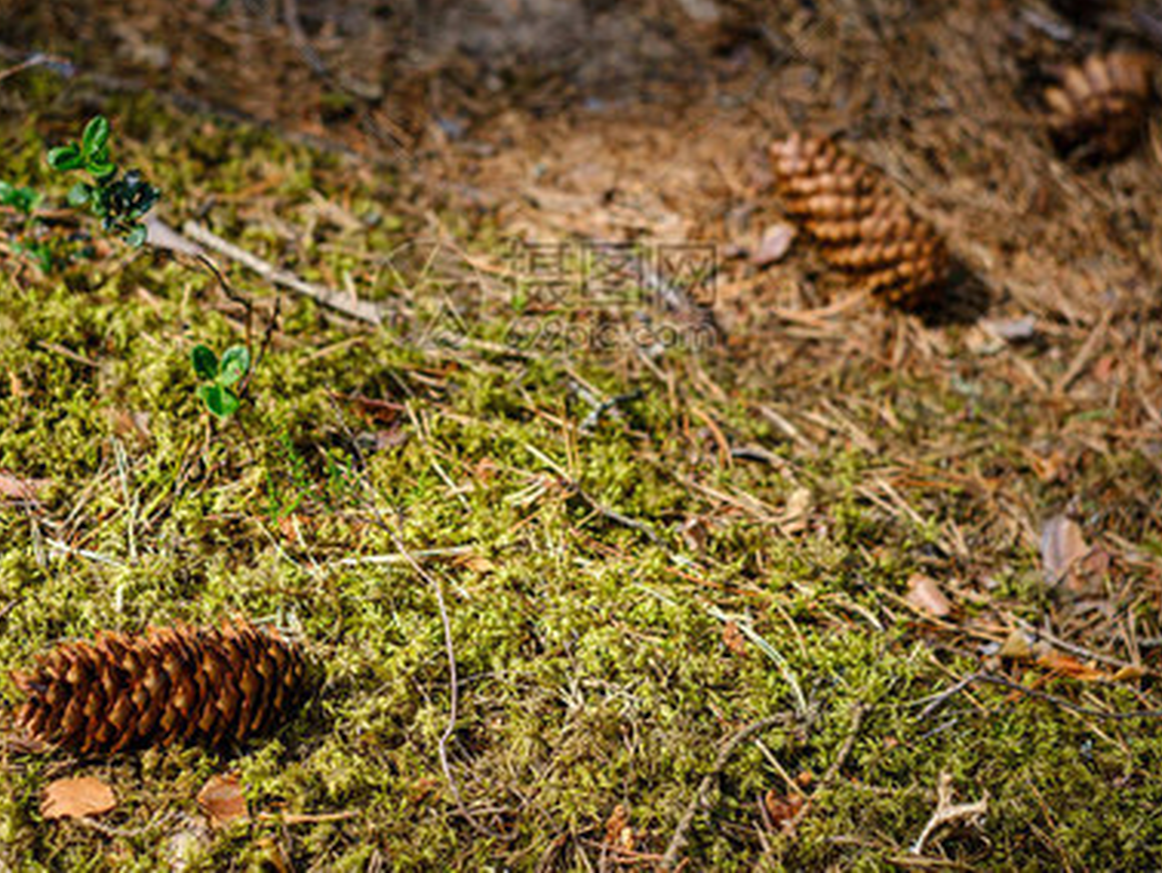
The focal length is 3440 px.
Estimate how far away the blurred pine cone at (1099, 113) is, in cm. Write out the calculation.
Edge pixels: (1101, 52), (1101, 163)
True size: about 5.2 cm
Apparent size = 163 - 52 = 111 px
Distance = focal length * true size / apparent size = 3440 * 5.2 / 111 = 161.2 cm
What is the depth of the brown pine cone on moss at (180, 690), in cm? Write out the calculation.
Edge pixels: (15, 701), (311, 679)
True size: about 11.0 cm
Apparent size = sqrt((311 - 15)^2 + (701 - 679)^2) = 297 px
Distance = focal length * true size / apparent size = 3440 * 11.0 / 297 = 127.4 cm
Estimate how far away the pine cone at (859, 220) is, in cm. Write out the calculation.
Edge pixels: (774, 141), (931, 300)
True size: about 9.8 cm
Apparent size = sqrt((931 - 774)^2 + (300 - 141)^2) = 223 px
Distance = focal length * true size / apparent size = 3440 * 9.8 / 223 = 151.2 cm
